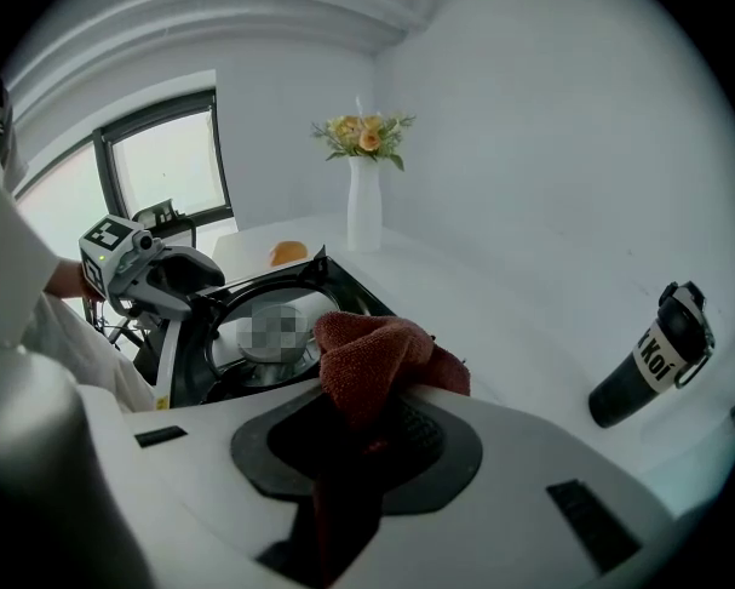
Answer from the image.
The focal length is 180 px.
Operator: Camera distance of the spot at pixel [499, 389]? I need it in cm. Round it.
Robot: 20 cm
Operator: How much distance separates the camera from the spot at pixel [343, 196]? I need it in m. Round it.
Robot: 1.22 m
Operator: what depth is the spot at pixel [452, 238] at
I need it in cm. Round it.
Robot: 88 cm
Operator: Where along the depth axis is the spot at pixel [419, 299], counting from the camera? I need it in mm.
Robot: 341 mm
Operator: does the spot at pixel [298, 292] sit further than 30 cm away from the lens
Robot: No
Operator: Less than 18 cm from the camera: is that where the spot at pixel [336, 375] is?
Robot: Yes
